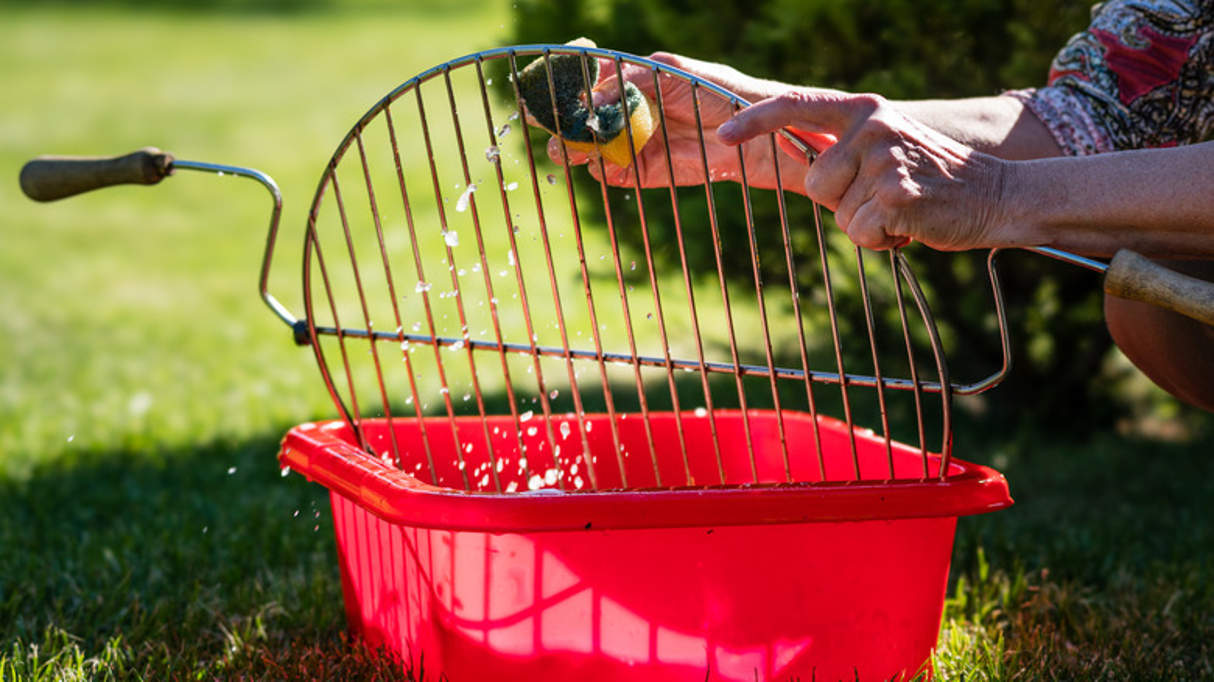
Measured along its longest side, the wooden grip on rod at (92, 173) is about 10.5 centimetres.
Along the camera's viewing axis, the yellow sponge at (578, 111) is 113.7 centimetres out.
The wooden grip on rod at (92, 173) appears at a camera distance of 124.2 centimetres.
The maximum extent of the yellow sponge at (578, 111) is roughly 9.0 centimetres.
